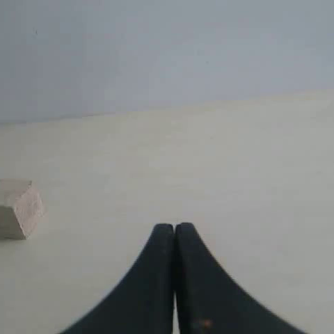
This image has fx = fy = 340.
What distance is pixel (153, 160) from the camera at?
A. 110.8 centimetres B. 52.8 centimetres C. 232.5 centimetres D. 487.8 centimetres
B. 52.8 centimetres
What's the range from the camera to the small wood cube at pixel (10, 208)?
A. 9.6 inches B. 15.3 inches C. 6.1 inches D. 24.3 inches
B. 15.3 inches
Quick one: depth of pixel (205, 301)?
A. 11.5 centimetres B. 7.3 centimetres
B. 7.3 centimetres
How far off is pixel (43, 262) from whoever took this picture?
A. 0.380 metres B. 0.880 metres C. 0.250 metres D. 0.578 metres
A. 0.380 metres
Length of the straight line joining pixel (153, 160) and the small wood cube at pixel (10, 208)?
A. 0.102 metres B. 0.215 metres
B. 0.215 metres
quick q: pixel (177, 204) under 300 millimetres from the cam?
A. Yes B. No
B. No
